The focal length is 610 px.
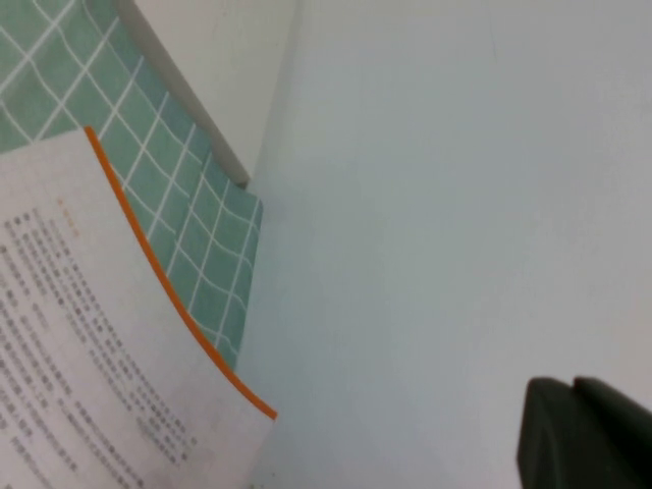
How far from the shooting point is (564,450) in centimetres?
8.6

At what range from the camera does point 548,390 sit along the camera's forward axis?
10.7cm

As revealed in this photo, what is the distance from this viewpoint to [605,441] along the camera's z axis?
8.8 centimetres

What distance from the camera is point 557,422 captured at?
0.094 m

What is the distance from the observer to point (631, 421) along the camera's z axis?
0.308 feet

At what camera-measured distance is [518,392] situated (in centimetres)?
42.7

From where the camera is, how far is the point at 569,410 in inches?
3.83

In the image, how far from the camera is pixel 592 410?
98 millimetres
